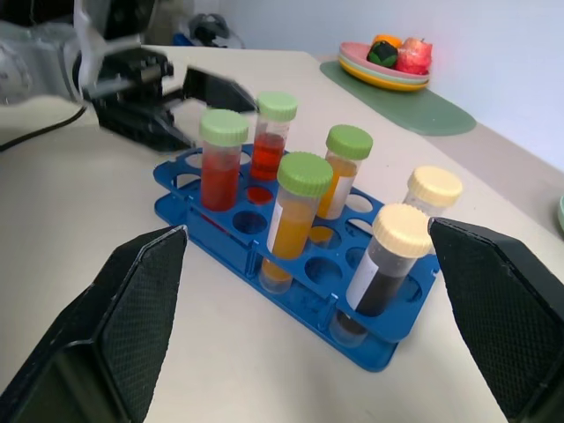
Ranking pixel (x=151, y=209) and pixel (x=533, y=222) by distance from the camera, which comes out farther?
pixel (x=533, y=222)
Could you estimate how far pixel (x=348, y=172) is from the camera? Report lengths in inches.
10.2
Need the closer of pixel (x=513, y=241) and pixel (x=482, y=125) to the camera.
pixel (x=513, y=241)
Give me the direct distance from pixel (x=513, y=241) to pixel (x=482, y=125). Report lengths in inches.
27.4
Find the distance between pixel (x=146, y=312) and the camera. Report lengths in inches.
2.8
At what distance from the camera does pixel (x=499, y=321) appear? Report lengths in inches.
2.8
